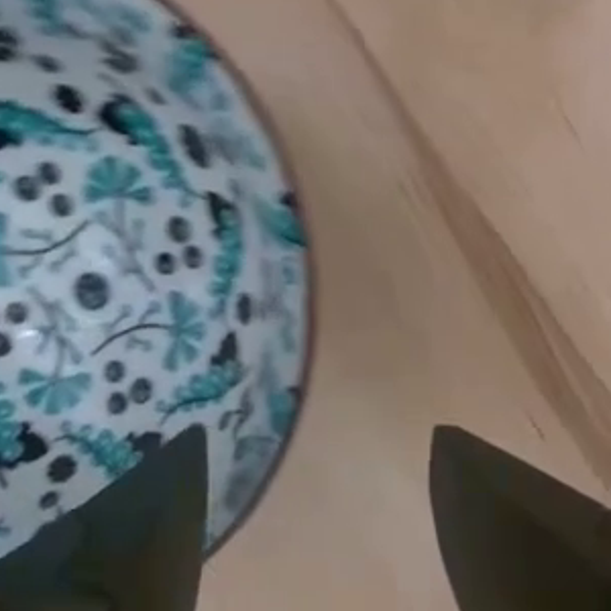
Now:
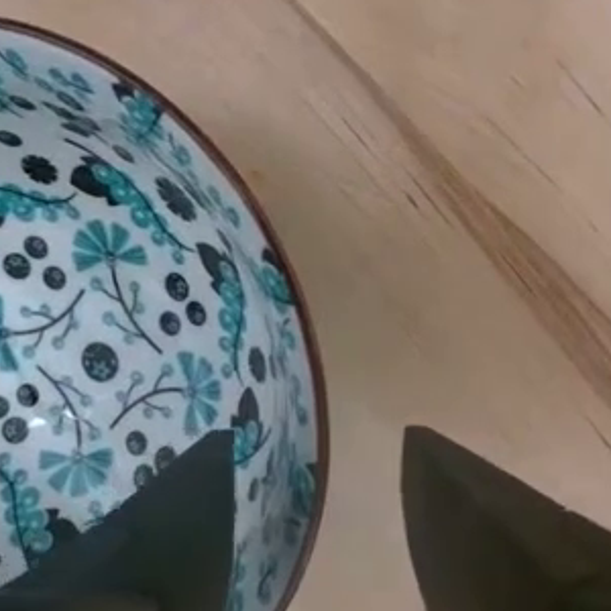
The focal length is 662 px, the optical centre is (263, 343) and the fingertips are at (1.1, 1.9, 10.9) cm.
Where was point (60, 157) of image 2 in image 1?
[91, 90]
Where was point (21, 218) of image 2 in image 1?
[40, 143]
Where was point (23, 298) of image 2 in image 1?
[28, 220]
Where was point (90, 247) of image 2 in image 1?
[101, 181]
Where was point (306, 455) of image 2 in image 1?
[288, 380]
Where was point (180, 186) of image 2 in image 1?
[204, 133]
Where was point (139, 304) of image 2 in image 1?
[139, 241]
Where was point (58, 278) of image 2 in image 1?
[64, 205]
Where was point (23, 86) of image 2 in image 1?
[79, 14]
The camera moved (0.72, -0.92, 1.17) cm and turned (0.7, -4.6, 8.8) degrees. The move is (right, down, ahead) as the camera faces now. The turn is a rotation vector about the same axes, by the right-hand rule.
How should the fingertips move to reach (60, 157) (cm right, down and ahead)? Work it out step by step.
In image 1: (91, 90)
Lens distortion: small
Corrected for the turn = (91, 90) rotated by (-0.7, 4.6, -8.8) degrees = (112, 129)
Parallax in x = 112 - 60 = 52 px
Pixels from centre = 112 - 263 = -151 px
Depth = (focal length * move right - pixels from centre * move ahead) / parallax = (662 * 0.72 - (-151) * 1.17) / 52 = (476.64 - (-176.67)) / 52 = 653.31 / 52 = 12.6 cm
Right of the camera = (x - centre x) * depth / focal length = (60 - 263) * 12.6 / 662 = -3.9 cm
Down from the camera = (y - centre y) * depth / focal length = (157 - 343) * 12.6 / 662 = -3.5 cm
From the fingertips = (right, down, depth) - fingertips = (-3.9, -3.5, 12.6) - (1.1, 1.9, 10.9) = (-5.0, -5.4, 1.7) cm
If I closed now, would that point be between the fingertips? no
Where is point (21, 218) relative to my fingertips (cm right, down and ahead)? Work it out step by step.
In image 1: (40, 143)
Lens distortion: small
Corrected for the turn = (40, 143) rotated by (-0.7, 4.6, -8.8) degrees = (72, 188)
Parallax in x = 72 - 21 = 51 px
Pixels from centre = 72 - 263 = -191 px
Depth = (focal length * move right - pixels from centre * move ahead) / parallax = (662 * 0.72 - (-191) * 1.17) / 51 = (476.64 - (-223.47)) / 51 = 700.11 / 51 = 13.7 cm
Right of the camera = (x - centre x) * depth / focal length = (21 - 263) * 13.7 / 662 = -5.0 cm
Down from the camera = (y - centre y) * depth / focal length = (218 - 343) * 13.7 / 662 = -2.6 cm
From the fingertips = (right, down, depth) - fingertips = (-5.0, -2.6, 13.7) - (1.1, 1.9, 10.9) = (-6.1, -4.5, 2.8) cm
If I closed now, would that point be between the fingertips? no
